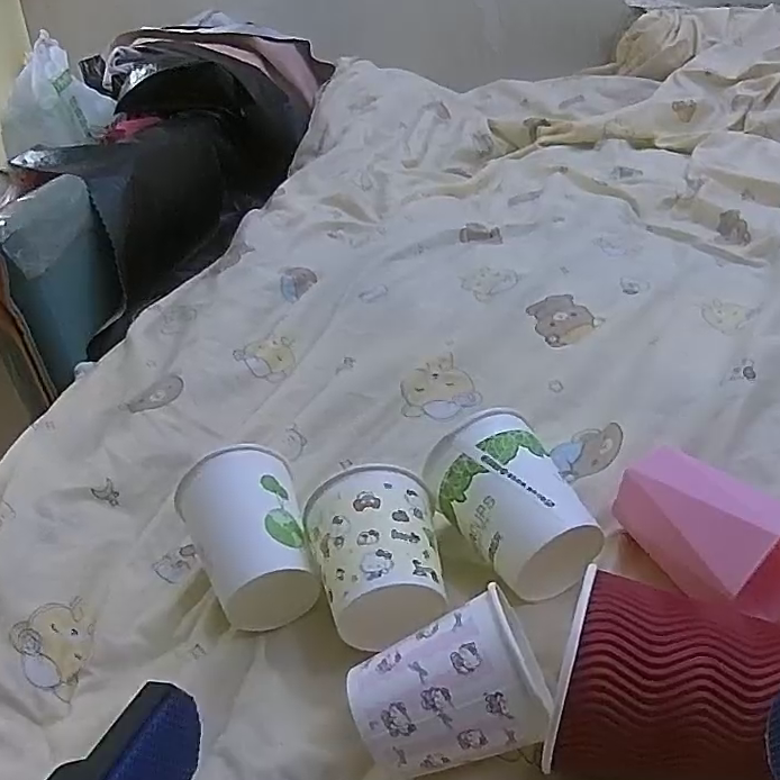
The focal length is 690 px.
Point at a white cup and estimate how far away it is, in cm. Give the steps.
Pixel: (238, 507)
Opposite edges: (219, 450), (278, 626)
Size in the image = √((278 - 219)² + (626 - 450)²) = 186 px
Real size ≈ 10.0 cm
Depth = focal length × real size / size in the image = 690 × 10.0 / 186 = 37.1 cm
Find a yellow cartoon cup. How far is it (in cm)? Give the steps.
Pixel: (370, 517)
Opposite edges: (320, 571), (434, 538)
Size in the image = √((434 - 320)² + (571 - 538)²) = 119 px
Real size ≈ 5.7 cm
Depth = focal length × real size / size in the image = 690 × 5.7 / 119 = 33.1 cm
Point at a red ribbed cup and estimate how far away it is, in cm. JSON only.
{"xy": [669, 685], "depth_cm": 23.3}
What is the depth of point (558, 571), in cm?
34.3
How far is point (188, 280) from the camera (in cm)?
71.3
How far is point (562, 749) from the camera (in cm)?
24.1
